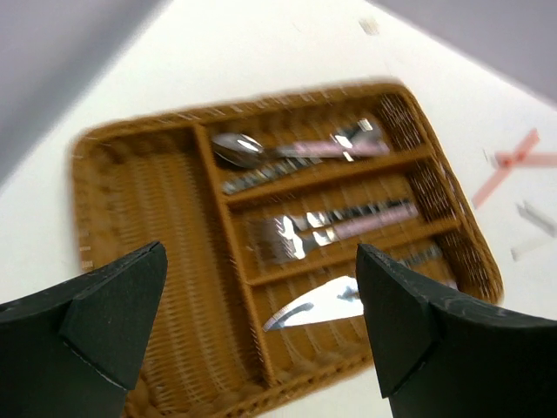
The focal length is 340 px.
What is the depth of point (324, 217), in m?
0.40
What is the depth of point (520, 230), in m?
0.47
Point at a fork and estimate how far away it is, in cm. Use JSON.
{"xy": [285, 246], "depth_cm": 38.2}
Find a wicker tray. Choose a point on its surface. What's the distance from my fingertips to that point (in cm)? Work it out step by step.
Where the fingertips would meet: pixel (259, 250), depth ≈ 14.9 cm
Wicker tray: pixel (148, 178), depth ≈ 37.5 cm
Ahead = object depth - fingertip depth = 37.5 - 14.9 = 22.6 cm
Right of the fingertips ≈ -13.1 cm
Down from the fingertips ≈ -5.4 cm
Total distance = √(ahead² + right² + down²) = √(22.6² + (-13.1)² + (-5.4)²) = 26.7 cm
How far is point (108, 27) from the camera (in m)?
0.43
